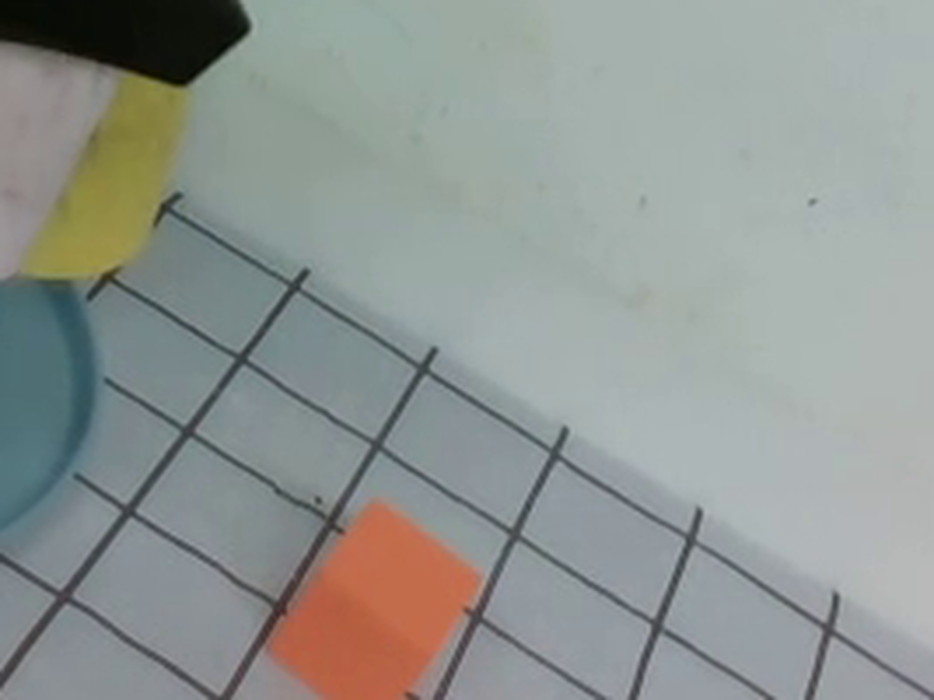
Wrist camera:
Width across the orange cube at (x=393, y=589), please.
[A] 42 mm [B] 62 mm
[A] 42 mm
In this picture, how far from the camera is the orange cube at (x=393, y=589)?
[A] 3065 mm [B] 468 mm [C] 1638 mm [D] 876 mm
[B] 468 mm
